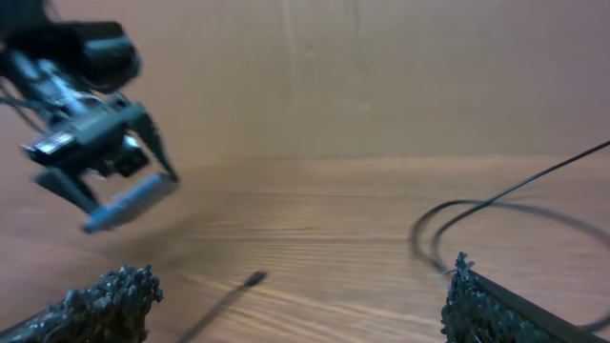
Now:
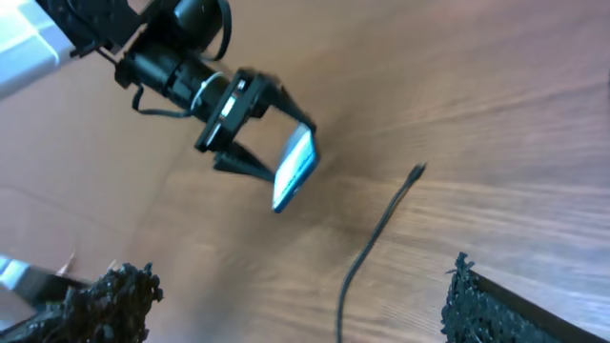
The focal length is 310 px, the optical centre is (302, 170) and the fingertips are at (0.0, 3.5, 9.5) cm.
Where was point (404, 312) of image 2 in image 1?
out of view
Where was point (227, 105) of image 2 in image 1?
[90, 119]
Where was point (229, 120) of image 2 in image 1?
[84, 132]
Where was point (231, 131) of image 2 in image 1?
[82, 147]
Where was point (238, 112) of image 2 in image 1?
[99, 128]
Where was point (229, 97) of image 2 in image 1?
[96, 113]
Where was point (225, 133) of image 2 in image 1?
[75, 149]
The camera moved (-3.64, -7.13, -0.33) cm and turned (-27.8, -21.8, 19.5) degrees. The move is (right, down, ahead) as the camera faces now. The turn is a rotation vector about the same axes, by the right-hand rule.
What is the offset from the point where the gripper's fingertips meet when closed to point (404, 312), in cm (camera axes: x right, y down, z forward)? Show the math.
Same point in image 1: out of view, so can't triangulate
Depth ≈ 30.8 cm
Right of the camera ≈ 10.2 cm
Down from the camera ≈ 14.3 cm
Offset = (right, down, depth) - fingertips = (10.2, 14.3, 30.8) - (0.0, 3.5, 9.5) = (10.2, 10.8, 21.3) cm
Between the fingers? no
